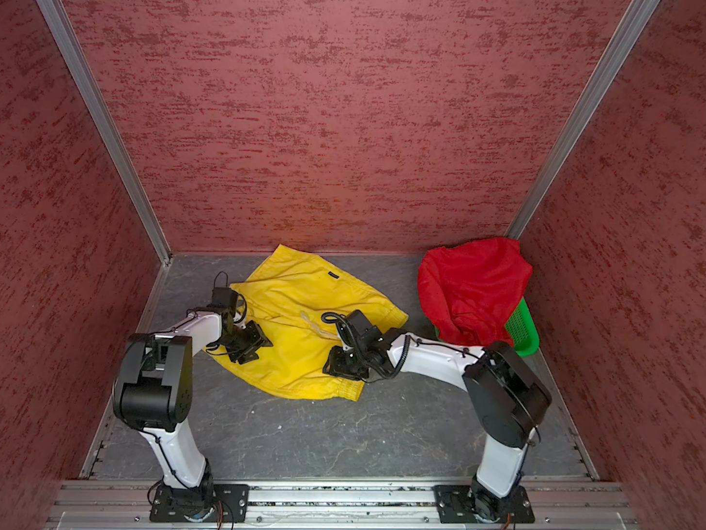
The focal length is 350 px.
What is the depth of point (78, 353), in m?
0.817
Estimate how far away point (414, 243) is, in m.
1.230
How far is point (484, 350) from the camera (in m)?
0.535
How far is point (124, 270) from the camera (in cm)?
101.8
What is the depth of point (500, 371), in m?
0.542
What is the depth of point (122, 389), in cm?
50.2
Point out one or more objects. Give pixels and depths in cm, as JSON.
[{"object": "aluminium mounting rail", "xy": [561, 504], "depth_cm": 77.1}]
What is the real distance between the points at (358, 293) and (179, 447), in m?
0.703
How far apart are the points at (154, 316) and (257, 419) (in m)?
0.492
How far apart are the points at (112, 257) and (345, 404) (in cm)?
74.4
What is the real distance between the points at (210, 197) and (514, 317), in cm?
97.7
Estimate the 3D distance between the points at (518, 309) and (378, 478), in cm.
60.7
